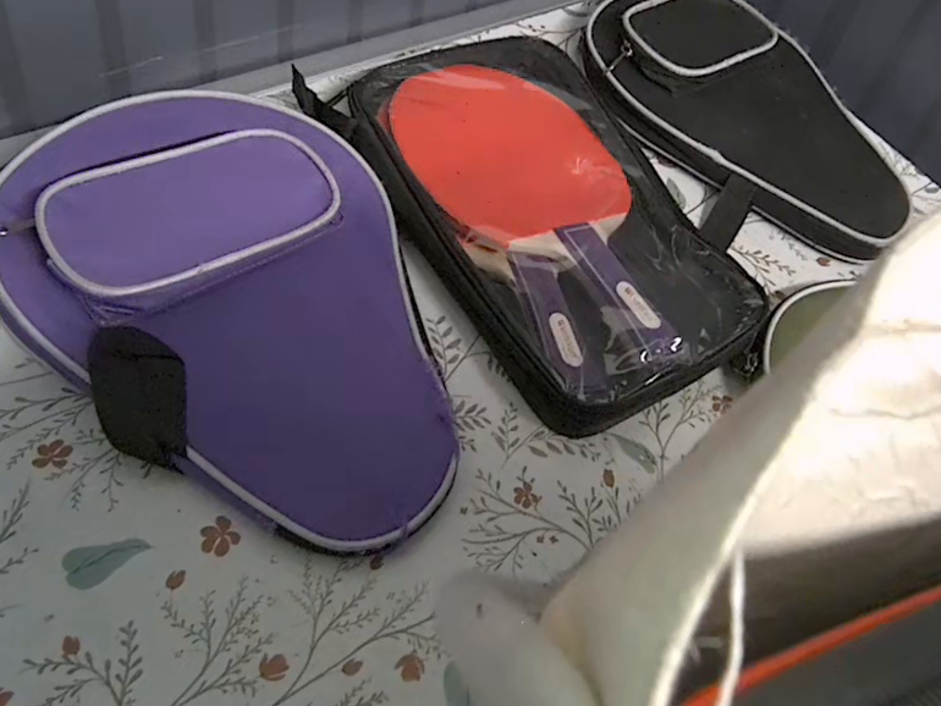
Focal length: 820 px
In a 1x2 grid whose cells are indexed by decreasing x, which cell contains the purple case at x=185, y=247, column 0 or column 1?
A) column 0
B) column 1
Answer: B
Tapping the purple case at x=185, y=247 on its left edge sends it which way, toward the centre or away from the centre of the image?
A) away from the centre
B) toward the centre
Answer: B
